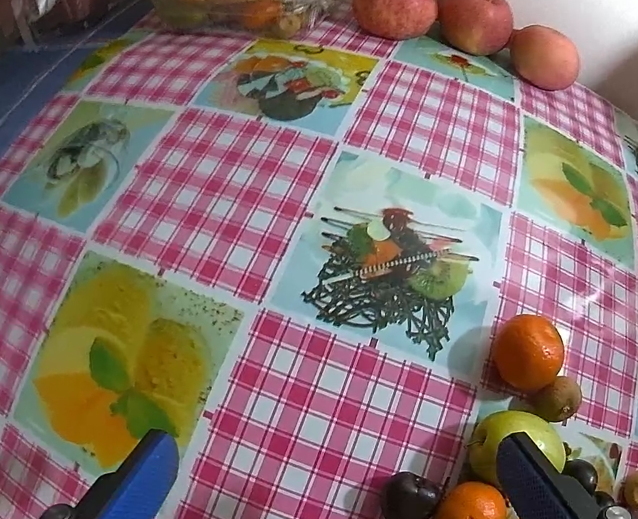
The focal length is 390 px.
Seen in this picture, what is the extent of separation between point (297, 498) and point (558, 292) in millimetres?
198

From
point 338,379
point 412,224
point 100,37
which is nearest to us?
point 338,379

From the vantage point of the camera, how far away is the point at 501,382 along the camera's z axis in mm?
184

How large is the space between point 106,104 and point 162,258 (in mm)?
178

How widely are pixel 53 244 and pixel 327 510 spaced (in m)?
0.234

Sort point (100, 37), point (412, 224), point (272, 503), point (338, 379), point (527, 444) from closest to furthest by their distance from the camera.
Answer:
point (527, 444) → point (272, 503) → point (338, 379) → point (412, 224) → point (100, 37)

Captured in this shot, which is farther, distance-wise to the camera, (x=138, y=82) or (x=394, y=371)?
(x=138, y=82)

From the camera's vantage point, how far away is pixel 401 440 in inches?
6.67

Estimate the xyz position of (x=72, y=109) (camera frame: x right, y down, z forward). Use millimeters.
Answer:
(-222, -145, 278)

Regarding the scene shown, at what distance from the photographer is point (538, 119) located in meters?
0.288

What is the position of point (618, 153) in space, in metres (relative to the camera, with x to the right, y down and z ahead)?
(0.292, -0.120, 0.287)

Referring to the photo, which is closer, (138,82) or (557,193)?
(557,193)

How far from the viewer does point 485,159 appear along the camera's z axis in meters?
0.255

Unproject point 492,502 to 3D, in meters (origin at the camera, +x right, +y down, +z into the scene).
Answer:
(0.075, 0.103, 0.129)

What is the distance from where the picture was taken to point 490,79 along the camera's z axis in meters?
0.311

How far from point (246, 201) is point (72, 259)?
4.68 inches

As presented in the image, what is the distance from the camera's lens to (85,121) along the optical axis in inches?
10.60

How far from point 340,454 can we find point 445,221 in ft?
0.494

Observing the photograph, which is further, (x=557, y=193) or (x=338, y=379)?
(x=557, y=193)

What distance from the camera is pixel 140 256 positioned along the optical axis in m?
0.211

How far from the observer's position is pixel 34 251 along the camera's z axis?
212mm

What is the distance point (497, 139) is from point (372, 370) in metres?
0.204

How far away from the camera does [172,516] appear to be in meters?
0.146
